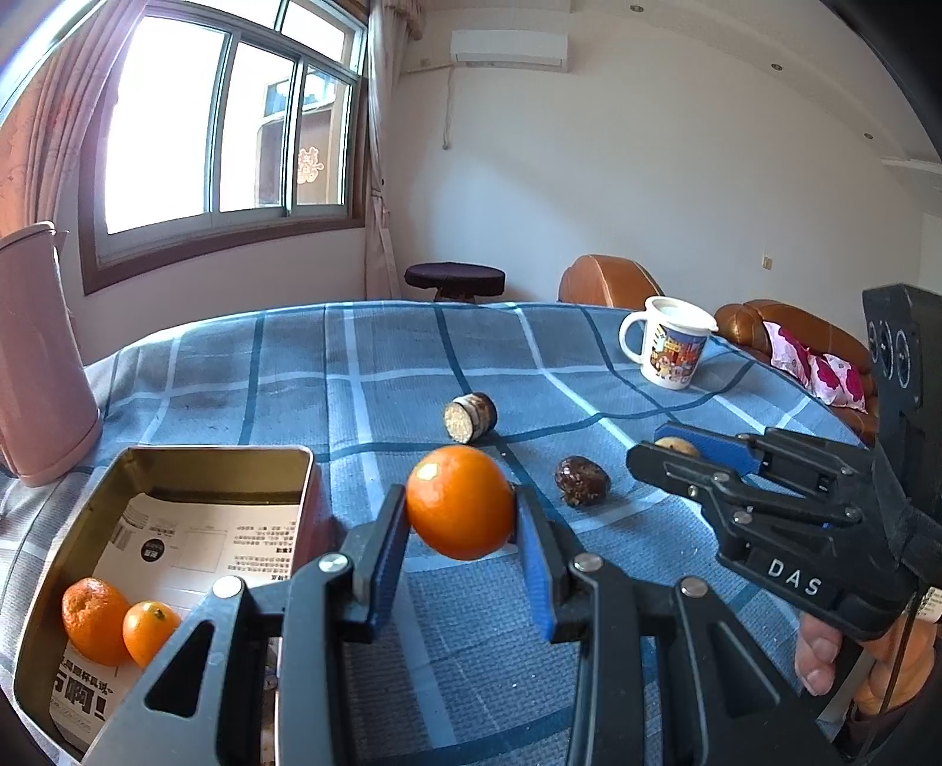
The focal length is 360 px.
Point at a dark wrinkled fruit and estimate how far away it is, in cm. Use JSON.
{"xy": [583, 482], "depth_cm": 21.8}
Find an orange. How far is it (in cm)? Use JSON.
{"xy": [459, 498], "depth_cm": 10.2}
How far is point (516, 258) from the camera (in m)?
2.327
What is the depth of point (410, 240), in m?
2.394
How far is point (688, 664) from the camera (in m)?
0.043
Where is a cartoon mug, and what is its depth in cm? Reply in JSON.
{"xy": [678, 328], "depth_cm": 35.9}
